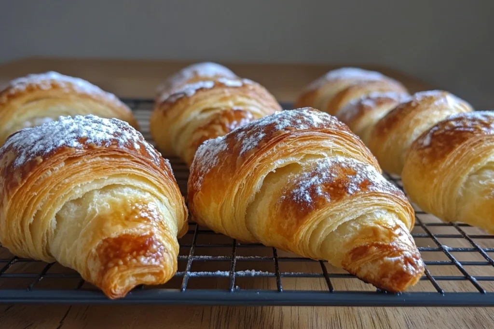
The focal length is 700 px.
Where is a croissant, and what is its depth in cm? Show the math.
Position in the image: (306, 197)
Edge pixels: (199, 147), (423, 264)
Size in pixels = √((423 − 199)² + (264 − 147)²) = 253 px
Real size ≈ 10.7 cm
Depth = focal length × real size ÷ size in pixels = 700 × 10.7 ÷ 253 = 29.6 cm
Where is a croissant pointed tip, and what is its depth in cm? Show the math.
Position in the image: (386, 265)
Edge pixels: (344, 264), (423, 270)
Size in pixels = √((423 − 344)² + (270 − 264)²) = 79 px
Real size ≈ 3.1 cm
Depth = focal length × real size ÷ size in pixels = 700 × 3.1 ÷ 79 = 27.5 cm
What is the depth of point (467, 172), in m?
0.33
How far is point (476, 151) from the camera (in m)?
0.33
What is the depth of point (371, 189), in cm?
28.8
